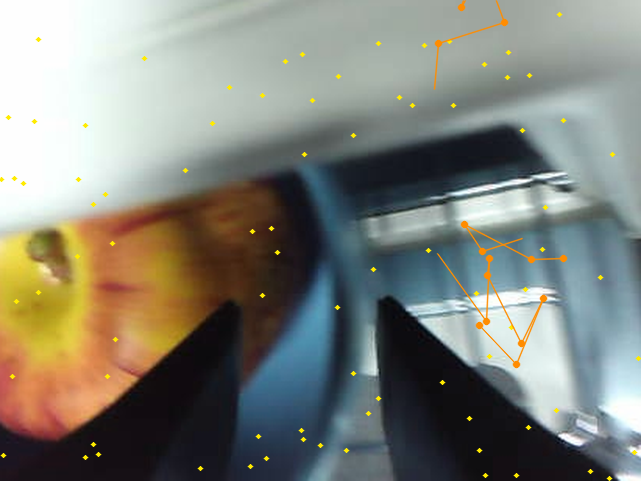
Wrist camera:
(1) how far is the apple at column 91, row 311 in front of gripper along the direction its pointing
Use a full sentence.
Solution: Along the gripper's pointing direction, the apple at column 91, row 311 lies ahead of the fingertips by 0.2 in.
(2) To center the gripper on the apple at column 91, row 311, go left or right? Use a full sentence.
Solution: To bring the tool in line with the apple at column 91, row 311, nudge it left.
